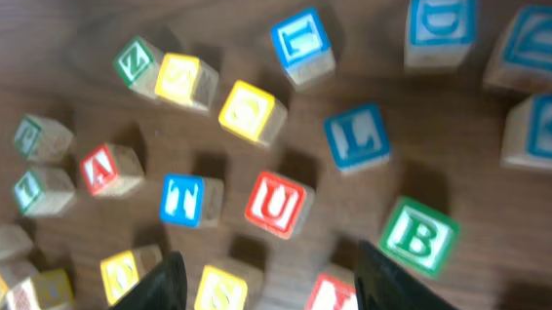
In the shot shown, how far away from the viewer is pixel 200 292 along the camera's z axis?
192 mm

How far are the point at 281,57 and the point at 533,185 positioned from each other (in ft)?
0.515

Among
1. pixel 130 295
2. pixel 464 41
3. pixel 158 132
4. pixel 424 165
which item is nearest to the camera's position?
pixel 130 295

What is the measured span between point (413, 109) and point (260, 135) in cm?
9.5

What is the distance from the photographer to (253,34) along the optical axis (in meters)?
0.237

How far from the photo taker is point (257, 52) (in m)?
0.234

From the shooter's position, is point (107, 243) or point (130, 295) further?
point (107, 243)

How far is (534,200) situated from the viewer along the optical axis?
0.571ft

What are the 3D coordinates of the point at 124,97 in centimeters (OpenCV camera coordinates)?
(-13.2, -4.9, 26.8)

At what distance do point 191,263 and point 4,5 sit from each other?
36.1 cm

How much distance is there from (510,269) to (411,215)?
0.215 ft

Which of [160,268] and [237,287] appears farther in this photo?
[237,287]

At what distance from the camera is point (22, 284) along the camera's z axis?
0.237 meters

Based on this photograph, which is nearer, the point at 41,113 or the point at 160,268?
the point at 160,268

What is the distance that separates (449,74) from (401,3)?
56mm

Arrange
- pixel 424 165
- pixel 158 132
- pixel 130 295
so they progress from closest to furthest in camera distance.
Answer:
pixel 130 295, pixel 424 165, pixel 158 132

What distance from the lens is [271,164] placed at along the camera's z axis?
0.723ft

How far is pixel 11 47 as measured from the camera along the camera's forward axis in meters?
0.325

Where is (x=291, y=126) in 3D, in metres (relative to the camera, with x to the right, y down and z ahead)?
(0.010, -0.020, 0.219)

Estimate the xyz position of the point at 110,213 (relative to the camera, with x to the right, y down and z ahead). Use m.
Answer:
(-0.139, 0.049, 0.257)

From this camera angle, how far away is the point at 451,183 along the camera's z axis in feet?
0.612

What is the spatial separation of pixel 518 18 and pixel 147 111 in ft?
0.813

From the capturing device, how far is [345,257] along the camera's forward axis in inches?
7.81
